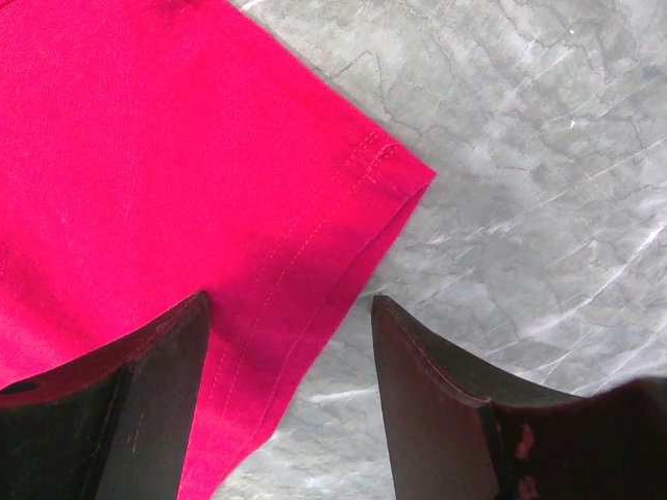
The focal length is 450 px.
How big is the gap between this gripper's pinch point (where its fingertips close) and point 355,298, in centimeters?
2.3

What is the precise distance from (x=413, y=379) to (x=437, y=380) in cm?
1.2

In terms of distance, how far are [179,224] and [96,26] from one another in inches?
2.18

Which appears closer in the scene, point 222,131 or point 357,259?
point 222,131

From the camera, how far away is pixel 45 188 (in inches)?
4.92

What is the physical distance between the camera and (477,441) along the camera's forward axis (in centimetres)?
5.7

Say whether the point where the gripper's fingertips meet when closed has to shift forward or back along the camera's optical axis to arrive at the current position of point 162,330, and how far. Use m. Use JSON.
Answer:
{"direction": "back", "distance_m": 0.043}

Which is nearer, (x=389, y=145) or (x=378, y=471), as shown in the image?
(x=389, y=145)

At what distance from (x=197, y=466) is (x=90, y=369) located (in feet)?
0.421

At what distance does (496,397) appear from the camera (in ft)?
0.225

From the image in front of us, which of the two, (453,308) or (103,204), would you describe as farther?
(453,308)

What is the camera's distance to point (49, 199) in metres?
0.127

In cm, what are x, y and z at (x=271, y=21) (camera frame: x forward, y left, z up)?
(11.1, 1.6, 5.7)

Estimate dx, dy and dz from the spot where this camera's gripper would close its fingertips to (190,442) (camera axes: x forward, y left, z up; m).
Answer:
(0.031, 0.043, -0.060)

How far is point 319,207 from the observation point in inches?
5.30

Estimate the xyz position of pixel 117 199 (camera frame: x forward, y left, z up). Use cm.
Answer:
(12.7, 6.3, 1.5)

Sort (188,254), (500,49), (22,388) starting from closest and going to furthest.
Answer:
(22,388)
(500,49)
(188,254)

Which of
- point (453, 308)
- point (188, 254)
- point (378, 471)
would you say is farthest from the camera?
point (378, 471)

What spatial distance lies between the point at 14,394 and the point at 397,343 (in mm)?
75

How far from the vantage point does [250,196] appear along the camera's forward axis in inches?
5.18

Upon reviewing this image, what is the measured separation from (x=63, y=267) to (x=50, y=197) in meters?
0.024

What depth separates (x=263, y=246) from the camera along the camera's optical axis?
0.139m

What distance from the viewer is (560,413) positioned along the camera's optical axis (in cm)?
4.3

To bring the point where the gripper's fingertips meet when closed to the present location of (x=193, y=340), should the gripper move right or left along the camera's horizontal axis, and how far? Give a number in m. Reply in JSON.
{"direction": "left", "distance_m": 0.025}

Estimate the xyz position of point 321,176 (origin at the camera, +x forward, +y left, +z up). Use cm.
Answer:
(13.1, 0.4, 2.1)

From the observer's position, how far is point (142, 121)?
11.8 centimetres

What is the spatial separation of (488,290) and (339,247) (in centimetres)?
5.5
